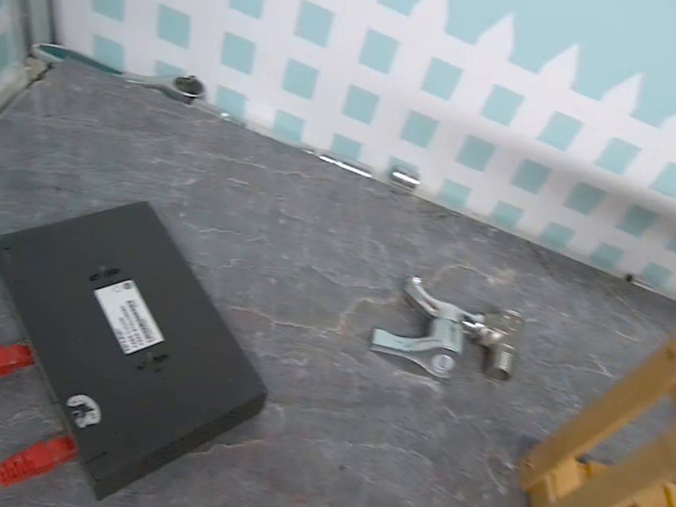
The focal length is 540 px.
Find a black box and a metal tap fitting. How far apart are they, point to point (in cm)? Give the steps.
Black box: pixel (154, 382), depth ≈ 29.0 cm
Metal tap fitting: pixel (489, 328), depth ≈ 40.2 cm
Offset in the image plane ≈ 21.2 cm
Depth offset = 40.2 − 29.0 = 11.2 cm
Distance = √(offset in the image plane² + depth offset²) = √(21.2² + 11.2²) = 24.0 cm
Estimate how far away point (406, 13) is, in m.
0.439
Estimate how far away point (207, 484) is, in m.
0.292
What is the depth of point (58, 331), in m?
0.288
